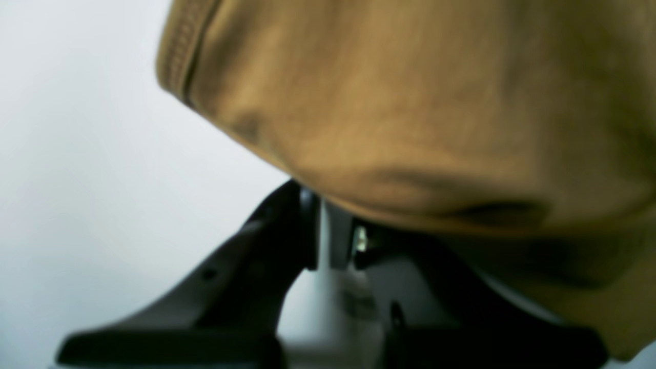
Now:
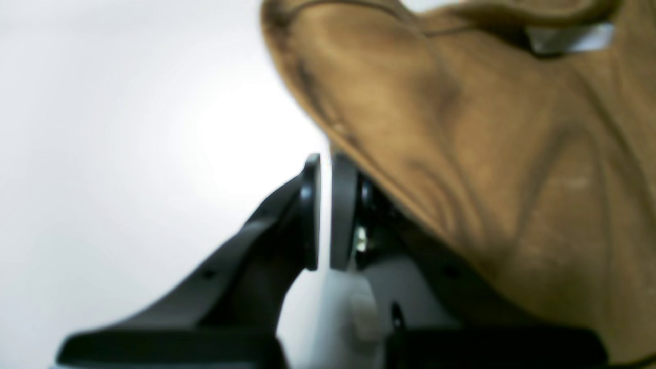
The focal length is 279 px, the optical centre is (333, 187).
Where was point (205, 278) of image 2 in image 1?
on the gripper
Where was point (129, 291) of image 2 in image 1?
[48, 92]
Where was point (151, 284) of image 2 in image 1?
[71, 80]
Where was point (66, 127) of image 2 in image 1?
out of view
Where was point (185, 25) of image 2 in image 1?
out of view
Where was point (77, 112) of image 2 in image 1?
out of view
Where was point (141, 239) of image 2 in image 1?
[48, 22]
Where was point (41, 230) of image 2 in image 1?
out of view
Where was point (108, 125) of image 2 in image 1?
out of view
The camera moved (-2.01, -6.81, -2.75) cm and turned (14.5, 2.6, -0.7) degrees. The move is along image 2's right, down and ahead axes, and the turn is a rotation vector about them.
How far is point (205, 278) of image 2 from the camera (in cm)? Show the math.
Same point in image 1: it moves with the camera, so can't triangulate
Depth by eye ≈ 6.0 cm
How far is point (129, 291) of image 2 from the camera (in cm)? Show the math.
Same point in image 1: (48, 92)
Lens distortion: small
Without the rotation = (48, 92) rotated by (-14.5, -2.6, 0.7) degrees = (38, 160)
Parallax in y = 160 - 291 = -131 px
Pixels from centre = 160 - 187 = -27 px
Depth = (focal length · move down - pixels from centre · move ahead) / parallax = (279 · (-6.81) - (-27) · (-2.75)) / (-131) = (-1899.99 - 74.25) / (-131) = -1974.24 / (-131) = 15.1 cm
